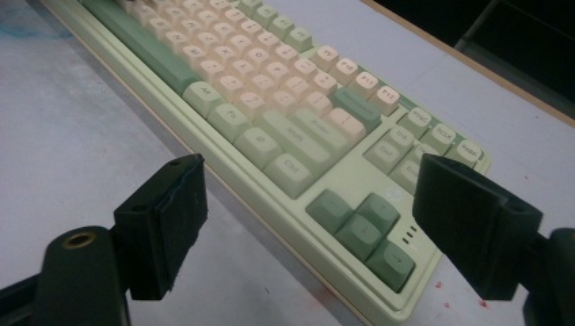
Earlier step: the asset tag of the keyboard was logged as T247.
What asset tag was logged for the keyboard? The logged asset tag was T247.
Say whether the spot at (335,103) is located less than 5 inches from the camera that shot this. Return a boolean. false
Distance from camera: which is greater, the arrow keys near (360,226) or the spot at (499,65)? the spot at (499,65)
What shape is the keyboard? Rectangular
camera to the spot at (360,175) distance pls 6.7 inches
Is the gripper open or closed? Open
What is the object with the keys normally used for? Typing on a computer
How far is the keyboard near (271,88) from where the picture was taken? 7.6 inches
